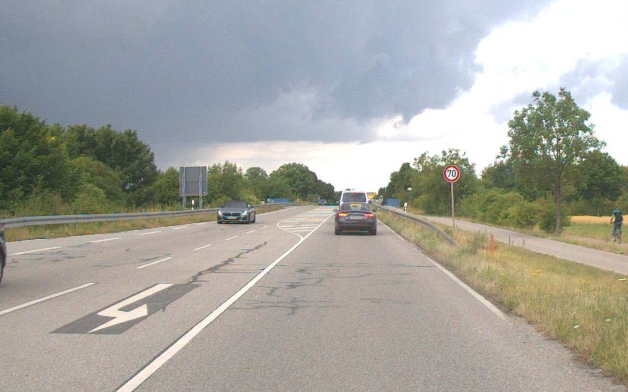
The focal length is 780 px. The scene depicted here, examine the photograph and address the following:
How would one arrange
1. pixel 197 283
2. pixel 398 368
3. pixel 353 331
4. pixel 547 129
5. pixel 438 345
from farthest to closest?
pixel 547 129
pixel 197 283
pixel 353 331
pixel 438 345
pixel 398 368

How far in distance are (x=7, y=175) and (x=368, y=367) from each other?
122 feet

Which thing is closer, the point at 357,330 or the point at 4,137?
the point at 357,330

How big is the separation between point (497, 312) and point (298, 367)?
447cm

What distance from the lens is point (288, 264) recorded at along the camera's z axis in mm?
18047

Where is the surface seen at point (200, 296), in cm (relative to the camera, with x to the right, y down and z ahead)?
(-177, 149, 1235)

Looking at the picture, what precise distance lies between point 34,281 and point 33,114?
3235cm

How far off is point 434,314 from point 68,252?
45.3 ft

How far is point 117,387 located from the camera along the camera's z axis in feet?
20.9

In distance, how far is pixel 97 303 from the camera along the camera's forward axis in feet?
37.4

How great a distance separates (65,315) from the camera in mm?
10253

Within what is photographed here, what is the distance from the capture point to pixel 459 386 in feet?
21.2

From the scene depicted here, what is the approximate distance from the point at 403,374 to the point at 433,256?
46.0 ft

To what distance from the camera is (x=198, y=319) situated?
990cm

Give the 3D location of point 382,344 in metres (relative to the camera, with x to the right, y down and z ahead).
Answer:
(0.73, 1.51, 8.30)

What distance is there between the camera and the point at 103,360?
7422 mm

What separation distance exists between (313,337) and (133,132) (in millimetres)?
67446

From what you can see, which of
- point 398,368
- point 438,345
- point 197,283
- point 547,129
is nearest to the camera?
point 398,368

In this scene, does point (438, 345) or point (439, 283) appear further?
point (439, 283)

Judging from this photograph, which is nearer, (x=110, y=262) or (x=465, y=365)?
(x=465, y=365)

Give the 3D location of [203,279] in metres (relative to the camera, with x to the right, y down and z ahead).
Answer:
(-2.07, 1.50, 14.81)

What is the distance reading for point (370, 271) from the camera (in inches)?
652

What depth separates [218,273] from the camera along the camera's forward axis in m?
16.0
